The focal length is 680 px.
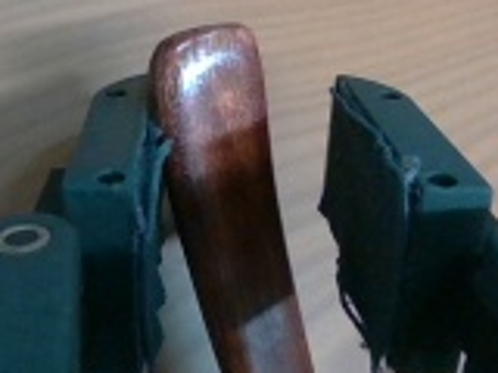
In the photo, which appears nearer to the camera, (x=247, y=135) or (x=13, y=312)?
(x=13, y=312)

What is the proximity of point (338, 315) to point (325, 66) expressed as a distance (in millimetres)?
49

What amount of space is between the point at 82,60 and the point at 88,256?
4.5cm

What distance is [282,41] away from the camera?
13.3 centimetres

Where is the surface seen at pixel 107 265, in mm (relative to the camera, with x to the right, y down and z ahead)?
(-15, 8, 73)

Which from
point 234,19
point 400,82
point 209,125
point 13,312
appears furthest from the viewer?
point 400,82

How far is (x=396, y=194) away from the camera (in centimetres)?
7.6

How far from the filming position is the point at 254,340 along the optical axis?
9.2 centimetres

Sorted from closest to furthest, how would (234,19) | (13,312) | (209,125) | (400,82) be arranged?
(13,312) → (209,125) → (234,19) → (400,82)

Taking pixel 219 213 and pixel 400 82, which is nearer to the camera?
pixel 219 213

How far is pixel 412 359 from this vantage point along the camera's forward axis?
84 mm

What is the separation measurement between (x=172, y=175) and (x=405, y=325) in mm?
33

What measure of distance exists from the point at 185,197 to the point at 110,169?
0.016m

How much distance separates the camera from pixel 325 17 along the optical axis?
140mm

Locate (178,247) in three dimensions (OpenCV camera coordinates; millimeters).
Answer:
(-10, 9, 99)

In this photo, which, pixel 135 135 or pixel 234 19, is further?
pixel 234 19

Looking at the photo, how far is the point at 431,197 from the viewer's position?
7.2cm

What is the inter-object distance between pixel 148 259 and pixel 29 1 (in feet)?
0.170

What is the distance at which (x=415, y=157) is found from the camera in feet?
0.254

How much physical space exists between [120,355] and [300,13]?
83 mm

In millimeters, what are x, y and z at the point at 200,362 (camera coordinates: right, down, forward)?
(-8, 28, 113)

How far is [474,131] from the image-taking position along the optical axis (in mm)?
164

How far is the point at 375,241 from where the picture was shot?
0.276ft
